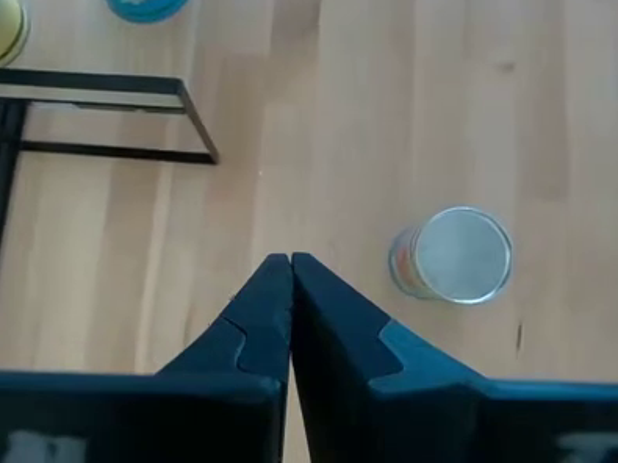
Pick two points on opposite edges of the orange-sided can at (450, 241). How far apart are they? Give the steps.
True span: about 6.7 cm
Opposite edges: (450, 208), (450, 302)
Span in pixels = 302 - 208 = 94 px
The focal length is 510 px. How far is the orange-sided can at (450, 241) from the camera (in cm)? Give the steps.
Depth = focal length * true span / span in pixels = 510 * 6.7 / 94 = 36.4 cm
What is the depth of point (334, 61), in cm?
49.8
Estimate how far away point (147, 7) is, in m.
0.34
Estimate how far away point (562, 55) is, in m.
0.48
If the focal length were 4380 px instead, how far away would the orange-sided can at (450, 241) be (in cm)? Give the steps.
Depth = focal length * true span / span in pixels = 4380 * 6.7 / 94 = 312.2 cm
